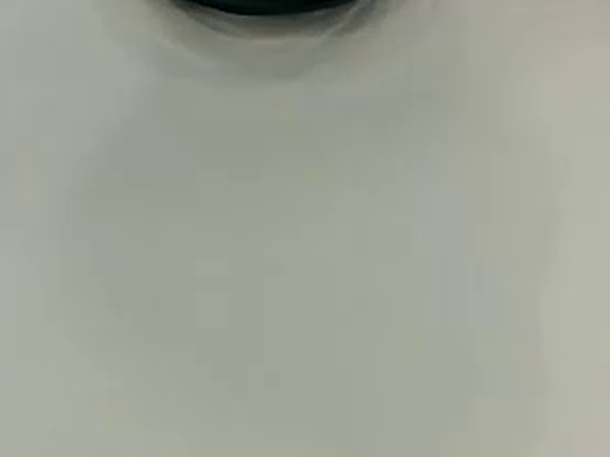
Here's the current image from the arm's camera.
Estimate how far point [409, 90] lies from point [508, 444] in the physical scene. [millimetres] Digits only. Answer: 167
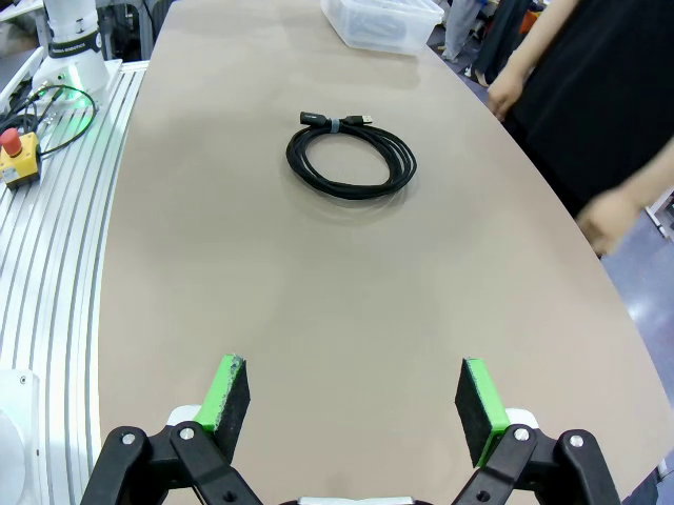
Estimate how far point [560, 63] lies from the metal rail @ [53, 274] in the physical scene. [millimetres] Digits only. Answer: 951
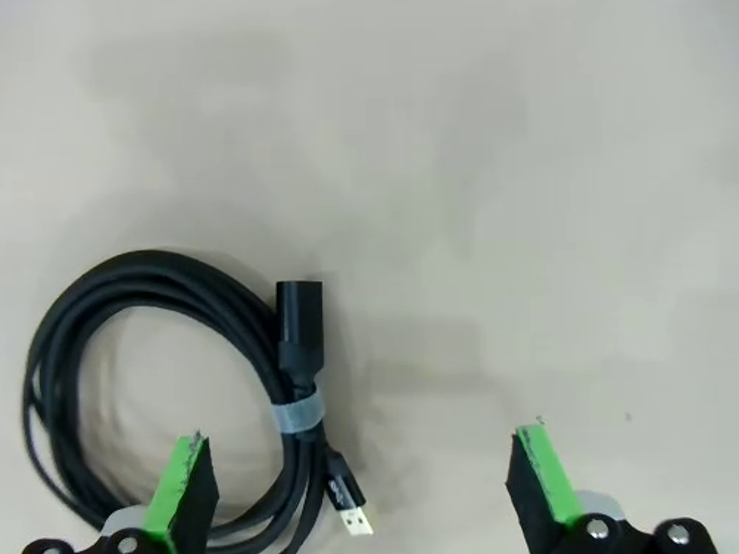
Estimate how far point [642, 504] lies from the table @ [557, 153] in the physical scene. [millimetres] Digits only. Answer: 153
